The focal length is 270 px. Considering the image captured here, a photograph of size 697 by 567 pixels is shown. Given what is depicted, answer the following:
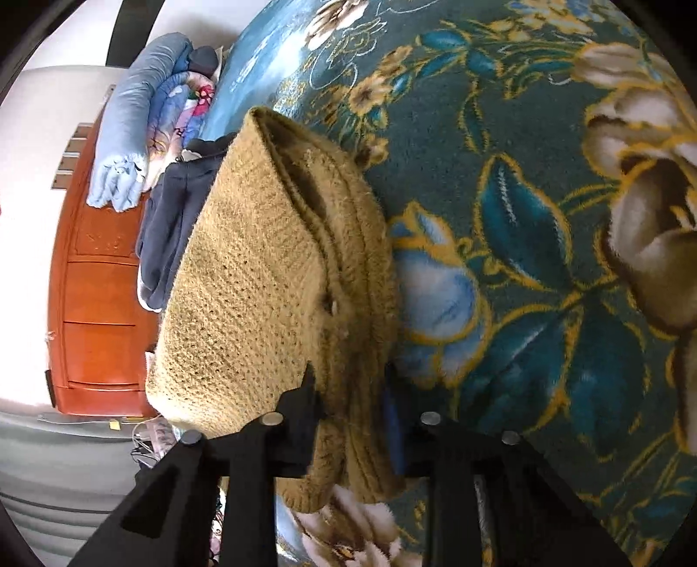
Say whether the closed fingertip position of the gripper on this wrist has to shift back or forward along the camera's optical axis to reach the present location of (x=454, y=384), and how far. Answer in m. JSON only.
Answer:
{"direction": "back", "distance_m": 0.022}

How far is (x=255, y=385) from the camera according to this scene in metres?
0.144

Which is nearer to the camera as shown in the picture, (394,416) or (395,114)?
(394,416)

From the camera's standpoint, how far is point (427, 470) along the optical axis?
6.4 centimetres

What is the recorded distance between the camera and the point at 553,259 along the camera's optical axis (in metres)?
0.078

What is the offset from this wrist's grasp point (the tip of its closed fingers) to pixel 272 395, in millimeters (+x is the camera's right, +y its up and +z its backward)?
(-44, -17, -11)

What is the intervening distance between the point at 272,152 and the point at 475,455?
0.175 m

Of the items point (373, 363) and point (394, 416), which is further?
point (373, 363)

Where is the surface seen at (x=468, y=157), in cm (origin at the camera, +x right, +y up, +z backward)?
(5.7, 6.8, -10.3)

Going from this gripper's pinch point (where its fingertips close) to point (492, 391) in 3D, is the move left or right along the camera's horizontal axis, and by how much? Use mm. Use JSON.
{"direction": "right", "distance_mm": 58}

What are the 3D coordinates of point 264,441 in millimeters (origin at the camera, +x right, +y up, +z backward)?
(-24, -40, -66)

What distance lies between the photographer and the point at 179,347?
160mm

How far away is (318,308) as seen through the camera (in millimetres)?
111

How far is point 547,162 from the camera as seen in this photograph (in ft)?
0.250

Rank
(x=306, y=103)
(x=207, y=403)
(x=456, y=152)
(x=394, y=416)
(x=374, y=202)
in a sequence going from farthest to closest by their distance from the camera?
(x=306, y=103) → (x=207, y=403) → (x=374, y=202) → (x=456, y=152) → (x=394, y=416)

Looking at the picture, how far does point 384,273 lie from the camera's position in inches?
4.80

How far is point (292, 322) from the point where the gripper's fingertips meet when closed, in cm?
3.9

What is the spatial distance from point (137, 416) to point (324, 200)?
131.3 cm

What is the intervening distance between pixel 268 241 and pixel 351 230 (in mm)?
47

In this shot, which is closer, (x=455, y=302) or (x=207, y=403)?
(x=455, y=302)

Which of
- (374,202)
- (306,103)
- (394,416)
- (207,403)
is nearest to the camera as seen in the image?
(394,416)

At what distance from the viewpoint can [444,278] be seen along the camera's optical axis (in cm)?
11.4

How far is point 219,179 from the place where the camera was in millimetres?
157

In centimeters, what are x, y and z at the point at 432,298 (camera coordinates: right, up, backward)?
(3.9, 0.1, -11.8)

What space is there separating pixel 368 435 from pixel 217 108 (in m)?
0.902

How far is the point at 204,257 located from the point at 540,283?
186 millimetres

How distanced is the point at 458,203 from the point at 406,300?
0.053m
